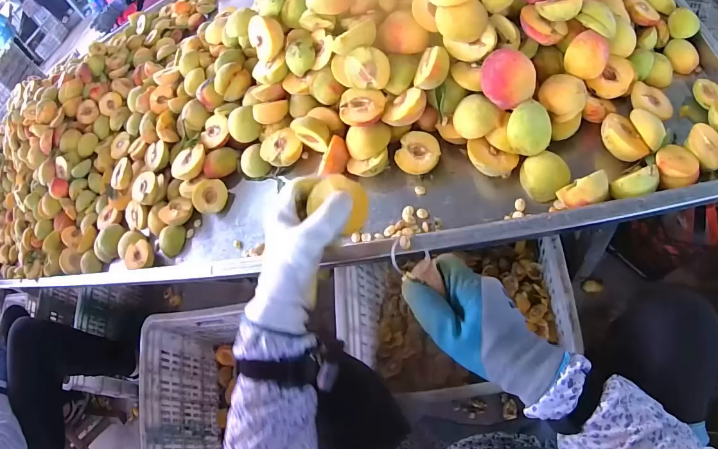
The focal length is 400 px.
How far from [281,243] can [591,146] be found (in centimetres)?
39.8

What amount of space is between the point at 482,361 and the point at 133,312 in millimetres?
1160

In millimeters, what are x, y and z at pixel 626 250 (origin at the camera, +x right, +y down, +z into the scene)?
(535, 61, 664)

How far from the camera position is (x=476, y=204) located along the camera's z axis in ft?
1.56

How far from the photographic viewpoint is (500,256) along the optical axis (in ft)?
2.38

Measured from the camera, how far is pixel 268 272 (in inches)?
14.34

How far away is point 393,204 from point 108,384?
102.3 cm

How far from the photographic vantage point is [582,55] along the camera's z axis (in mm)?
378

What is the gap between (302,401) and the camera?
0.35 meters

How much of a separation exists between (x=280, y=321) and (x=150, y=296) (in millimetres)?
1076

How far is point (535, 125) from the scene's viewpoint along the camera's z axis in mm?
408

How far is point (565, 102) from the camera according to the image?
40.5 cm

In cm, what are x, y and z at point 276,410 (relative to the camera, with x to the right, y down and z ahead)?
(-7.9, 17.0, 32.7)

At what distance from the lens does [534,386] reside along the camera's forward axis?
28.1cm

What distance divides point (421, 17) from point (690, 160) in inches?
14.75

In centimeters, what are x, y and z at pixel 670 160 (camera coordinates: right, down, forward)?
(34.9, -6.8, 33.9)

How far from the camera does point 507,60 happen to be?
1.271 feet
